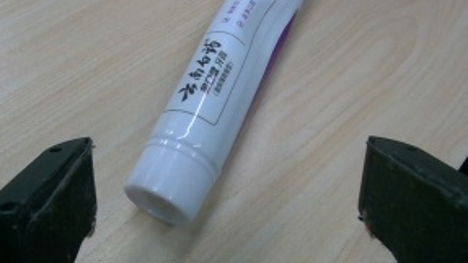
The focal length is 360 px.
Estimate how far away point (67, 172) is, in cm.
7.8
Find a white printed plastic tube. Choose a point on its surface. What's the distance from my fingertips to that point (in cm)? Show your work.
Where the fingertips would meet: at (230, 154), depth: about 11.4 cm
White printed plastic tube: at (175, 173), depth: about 11.5 cm
Forward = object depth - fingertip depth = 11.5 - 11.4 = 0.1 cm
Right of the fingertips: about -1.8 cm
Down from the fingertips: about 0.6 cm
Distance = sqrt(forward^2 + right^2 + down^2) = sqrt(0.1^2 + (-1.8)^2 + 0.6^2) = 1.9 cm
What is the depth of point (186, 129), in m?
0.122
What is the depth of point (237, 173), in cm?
14.6
